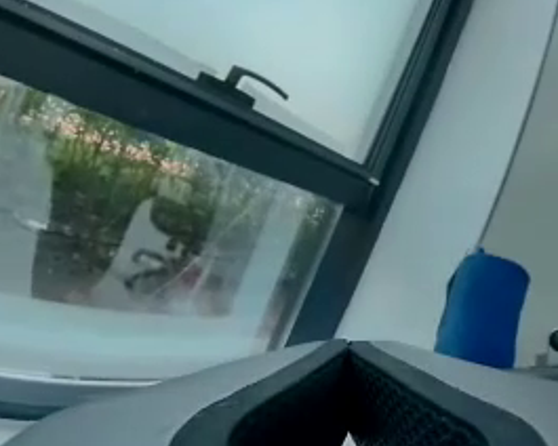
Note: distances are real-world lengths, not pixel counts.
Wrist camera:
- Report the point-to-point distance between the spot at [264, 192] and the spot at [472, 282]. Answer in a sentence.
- The distance of the spot at [264, 192] from the spot at [472, 282] is about 64.0 centimetres.
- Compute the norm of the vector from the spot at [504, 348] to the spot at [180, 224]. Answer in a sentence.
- In the real scene, the spot at [504, 348] and the spot at [180, 224] are separated by 65.8 centimetres, point to point.
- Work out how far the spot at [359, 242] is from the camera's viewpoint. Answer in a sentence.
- In camera coordinates, the spot at [359, 242] has a depth of 81.9 centimetres.
